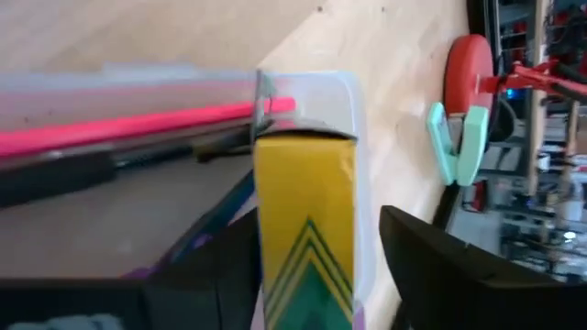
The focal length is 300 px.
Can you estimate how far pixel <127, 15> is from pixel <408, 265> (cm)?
12.8
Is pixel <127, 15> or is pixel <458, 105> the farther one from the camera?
pixel <458, 105>
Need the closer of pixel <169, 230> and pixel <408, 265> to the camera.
pixel <408, 265>
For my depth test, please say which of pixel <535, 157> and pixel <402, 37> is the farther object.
pixel <535, 157>
